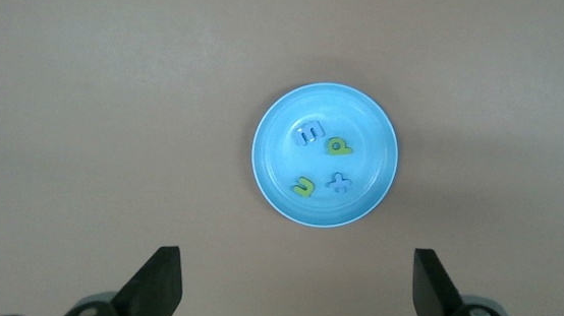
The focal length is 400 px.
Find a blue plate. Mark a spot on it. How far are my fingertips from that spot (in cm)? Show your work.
Where the fingertips would meet: pixel (297, 271), depth: about 16.4 cm
Blue plate: pixel (324, 158), depth: about 56.1 cm
Ahead = object depth - fingertip depth = 56.1 - 16.4 = 39.7 cm
Right of the fingertips: about 1.4 cm
Down from the fingertips: about -1.1 cm
Total distance = sqrt(ahead^2 + right^2 + down^2) = sqrt(39.7^2 + 1.4^2 + (-1.1)^2) = 39.7 cm
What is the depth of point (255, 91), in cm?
55.3
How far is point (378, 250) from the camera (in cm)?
58.1
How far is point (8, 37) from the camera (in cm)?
52.4
